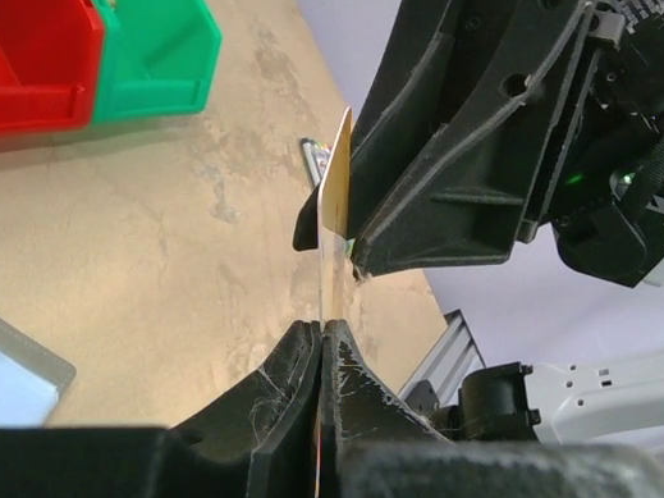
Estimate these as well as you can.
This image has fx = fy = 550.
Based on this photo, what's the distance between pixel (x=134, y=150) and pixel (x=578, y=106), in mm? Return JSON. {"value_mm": 333}
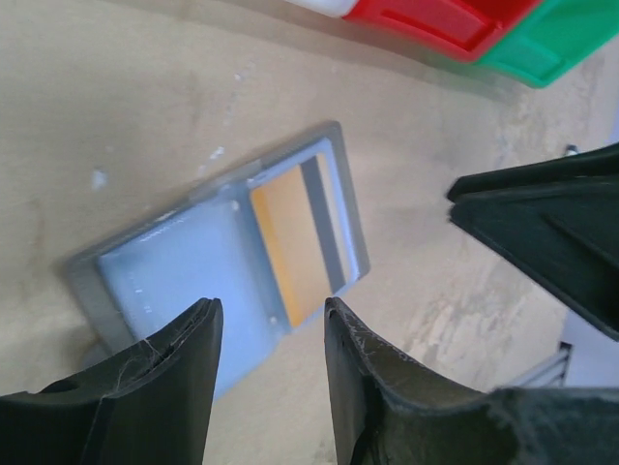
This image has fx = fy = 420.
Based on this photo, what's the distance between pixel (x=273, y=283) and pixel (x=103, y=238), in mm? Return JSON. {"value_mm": 89}
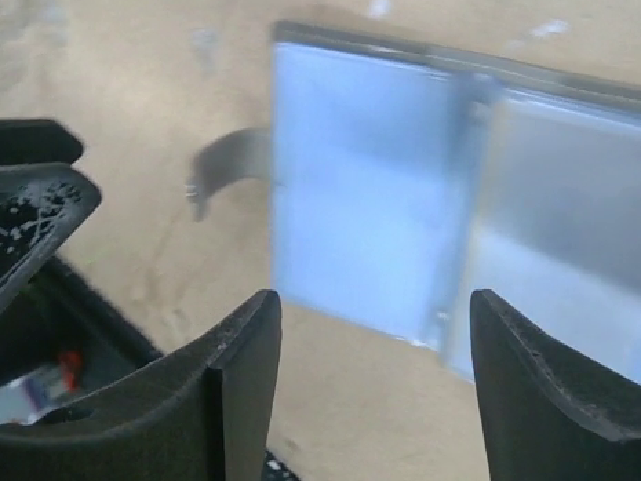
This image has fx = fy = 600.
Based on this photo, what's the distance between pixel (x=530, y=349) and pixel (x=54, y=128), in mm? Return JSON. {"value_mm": 148}
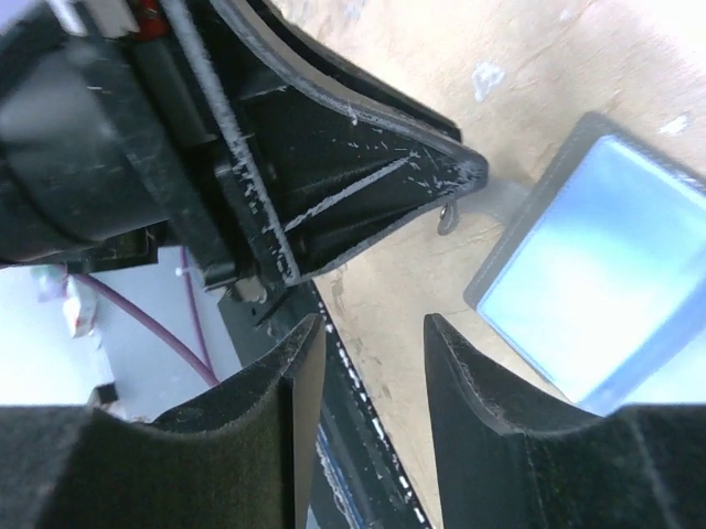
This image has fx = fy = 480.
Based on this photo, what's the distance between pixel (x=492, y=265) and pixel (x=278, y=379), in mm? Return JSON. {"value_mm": 160}
